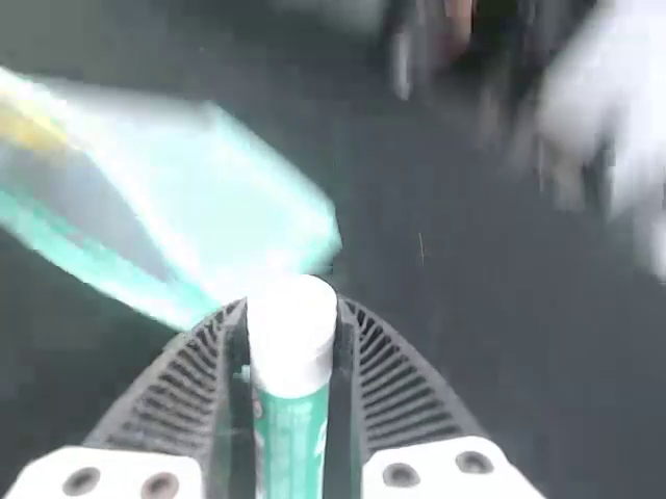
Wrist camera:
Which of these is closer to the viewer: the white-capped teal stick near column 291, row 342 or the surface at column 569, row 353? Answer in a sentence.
Between the white-capped teal stick near column 291, row 342 and the surface at column 569, row 353, the lens is nearest to the white-capped teal stick near column 291, row 342.

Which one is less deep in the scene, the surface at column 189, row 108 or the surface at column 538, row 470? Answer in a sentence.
Between the surface at column 189, row 108 and the surface at column 538, row 470, the lens is nearest to the surface at column 538, row 470.

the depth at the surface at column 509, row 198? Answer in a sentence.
The surface at column 509, row 198 is at a depth of 43.7 centimeters.

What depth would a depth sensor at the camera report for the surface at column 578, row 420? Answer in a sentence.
Measured from the camera, the surface at column 578, row 420 is 33.4 centimeters away.

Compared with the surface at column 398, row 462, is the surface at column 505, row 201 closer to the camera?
no

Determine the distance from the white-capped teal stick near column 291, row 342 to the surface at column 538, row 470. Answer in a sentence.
The distance from the white-capped teal stick near column 291, row 342 to the surface at column 538, row 470 is 27.0 centimeters.

